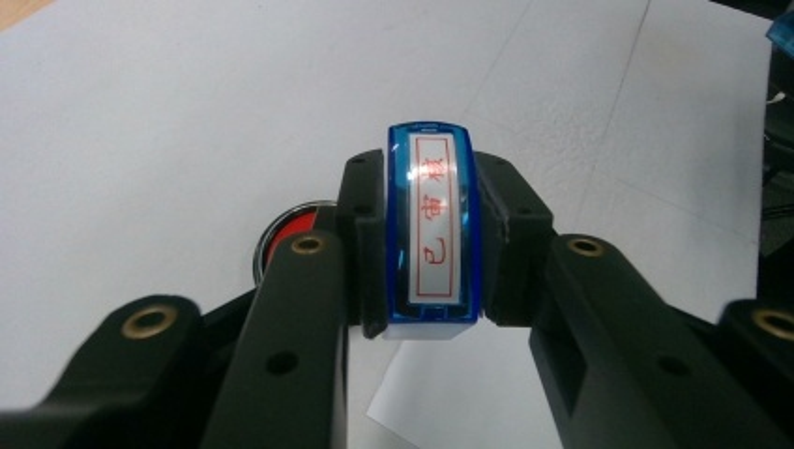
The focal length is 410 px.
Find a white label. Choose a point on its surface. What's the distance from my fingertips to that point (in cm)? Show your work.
Where the fingertips would meet: at (414, 207), depth: about 10.8 cm
White label: at (433, 266), depth: about 9.7 cm
Forward = object depth - fingertip depth = 9.7 - 10.8 = -1.1 cm
Right of the fingertips: about 0.4 cm
Down from the fingertips: about 1.5 cm
Distance = sqrt(forward^2 + right^2 + down^2) = sqrt((-1.1)^2 + 0.4^2 + 1.5^2) = 1.9 cm
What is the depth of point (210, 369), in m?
0.065
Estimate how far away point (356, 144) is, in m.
0.256
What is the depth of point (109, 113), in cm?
24.9
